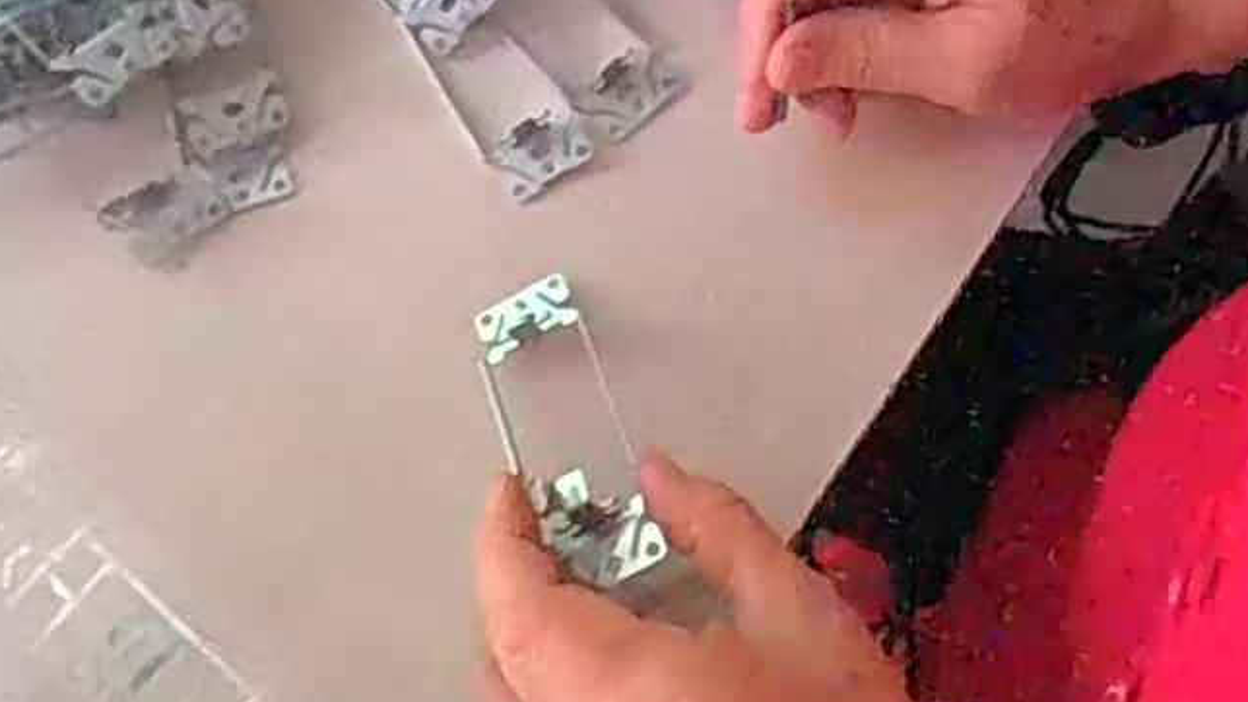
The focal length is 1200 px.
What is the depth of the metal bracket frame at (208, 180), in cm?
41.2
